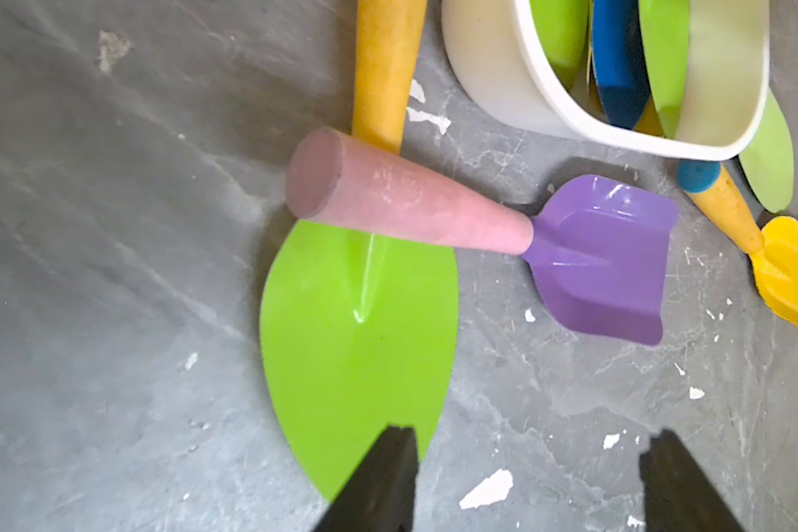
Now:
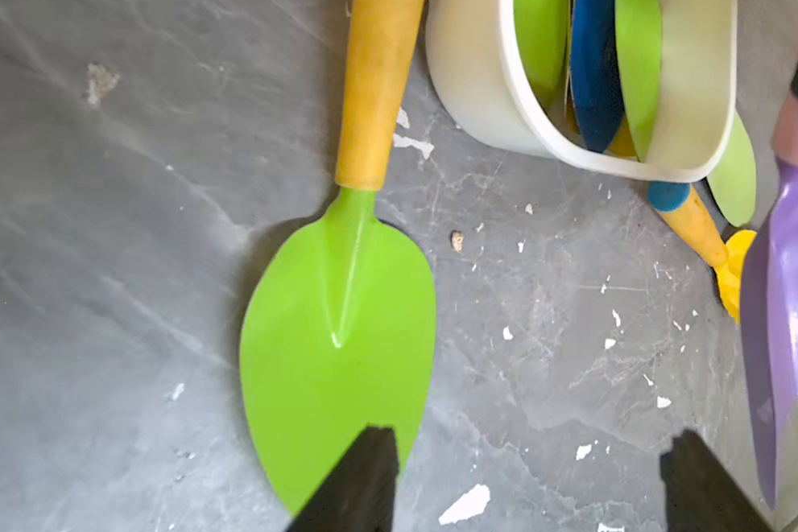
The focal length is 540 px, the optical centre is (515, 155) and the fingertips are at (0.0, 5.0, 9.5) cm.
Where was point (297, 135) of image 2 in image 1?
[309, 107]
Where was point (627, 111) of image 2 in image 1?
[653, 90]
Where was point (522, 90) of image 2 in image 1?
[538, 62]
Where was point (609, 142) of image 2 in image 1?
[635, 121]
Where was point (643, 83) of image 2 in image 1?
[670, 60]
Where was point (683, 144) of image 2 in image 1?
[713, 121]
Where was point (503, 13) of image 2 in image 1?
out of view
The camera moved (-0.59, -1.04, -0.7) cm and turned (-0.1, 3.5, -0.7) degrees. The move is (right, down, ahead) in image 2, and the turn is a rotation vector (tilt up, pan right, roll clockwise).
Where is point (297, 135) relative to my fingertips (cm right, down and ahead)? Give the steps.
In image 1: (309, 107)
Lens distortion: small
Without the rotation = (309, 107) rotated by (0.1, -3.5, 0.7) degrees = (271, 102)
Parallax in y = 102 - 135 = -33 px
Pixels from centre = 102 - 155 = -53 px
Depth = (focal length * move down - pixels from centre * move ahead) / parallax = (540 * (-1.04) - (-53) * (-0.7)) / (-33) = (-561.6 - 37.1) / (-33) = -598.7 / (-33) = 18.1 cm
Right of the camera = (x - centre x) * depth / focal length = (297 - 515) * 18.1 / 540 = -7.3 cm
Down from the camera = (y - centre y) * depth / focal length = (135 - 155) * 18.1 / 540 = -0.7 cm
Offset = (right, down, depth) - fingertips = (-7.3, -0.7, 18.1) - (0.0, 5.0, 9.5) = (-7.3, -5.7, 8.6) cm
If I closed now, would that point be between the fingertips? no
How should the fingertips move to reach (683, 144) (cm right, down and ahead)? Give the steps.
In image 1: (713, 121)
Lens distortion: small
Without the rotation = (713, 121) rotated by (0.1, -3.5, 0.7) degrees = (677, 123)
Parallax in y = 123 - 144 = -21 px
Pixels from centre = 123 - 155 = -32 px
Depth = (focal length * move down - pixels from centre * move ahead) / parallax = (540 * (-1.04) - (-32) * (-0.7)) / (-21) = (-561.6 - 22.4) / (-21) = -584 / (-21) = 27.8 cm
Right of the camera = (x - centre x) * depth / focal length = (683 - 515) * 27.8 / 540 = 8.6 cm
Down from the camera = (y - centre y) * depth / focal length = (144 - 155) * 27.8 / 540 = -0.6 cm
Offset = (right, down, depth) - fingertips = (8.6, -0.6, 27.8) - (0.0, 5.0, 9.5) = (8.6, -5.6, 18.3) cm
If I closed now, would that point be between the fingertips? no
